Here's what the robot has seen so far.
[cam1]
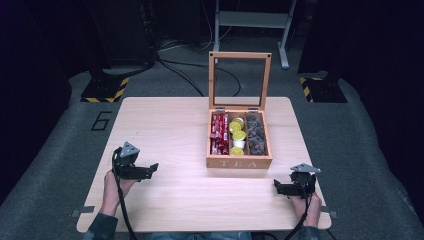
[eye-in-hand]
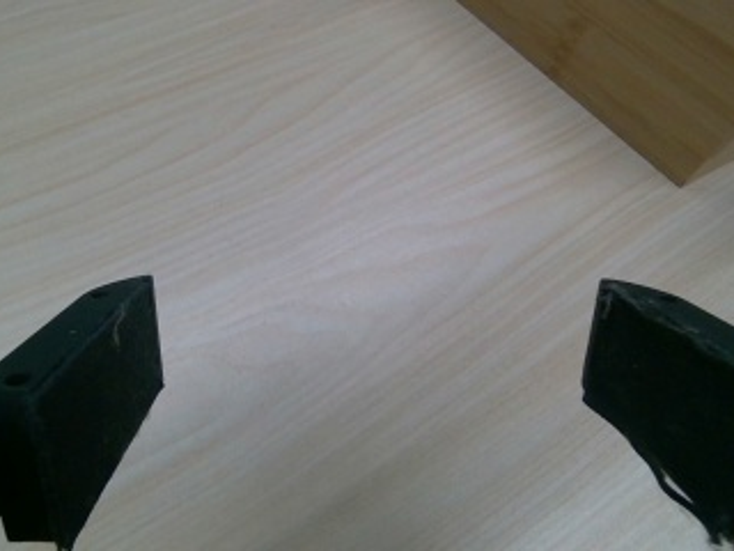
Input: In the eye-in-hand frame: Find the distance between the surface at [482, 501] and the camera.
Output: Maybe 165 mm.
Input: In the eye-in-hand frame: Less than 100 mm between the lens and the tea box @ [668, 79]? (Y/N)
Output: N.
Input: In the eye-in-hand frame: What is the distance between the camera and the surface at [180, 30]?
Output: About 286 mm.
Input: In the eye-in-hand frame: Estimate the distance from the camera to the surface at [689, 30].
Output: I'd estimate 213 mm.
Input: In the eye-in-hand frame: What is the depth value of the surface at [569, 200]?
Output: Maybe 234 mm.
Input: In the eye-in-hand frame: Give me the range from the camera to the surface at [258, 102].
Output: It's about 257 mm away.
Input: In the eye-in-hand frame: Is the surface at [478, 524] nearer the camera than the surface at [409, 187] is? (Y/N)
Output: Y.
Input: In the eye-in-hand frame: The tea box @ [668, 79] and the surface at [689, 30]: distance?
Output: Looks like 20 mm.
